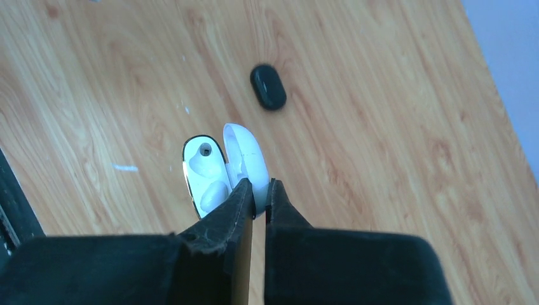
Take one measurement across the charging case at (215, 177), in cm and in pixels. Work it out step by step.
Physical size: about 4.3 cm
Endpoints: (188, 185), (265, 163)
Size in pixels = sqrt((265 - 188)^2 + (185 - 163)^2) = 80 px
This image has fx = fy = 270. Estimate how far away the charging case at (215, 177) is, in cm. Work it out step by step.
Depth = focal length * physical size / size in pixels = 270 * 4.3 / 80 = 14.5 cm
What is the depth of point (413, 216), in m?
0.424
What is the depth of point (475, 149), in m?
0.453
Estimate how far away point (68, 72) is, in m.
0.333
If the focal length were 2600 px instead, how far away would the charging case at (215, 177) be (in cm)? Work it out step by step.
Depth = focal length * physical size / size in pixels = 2600 * 4.3 / 80 = 139.8 cm
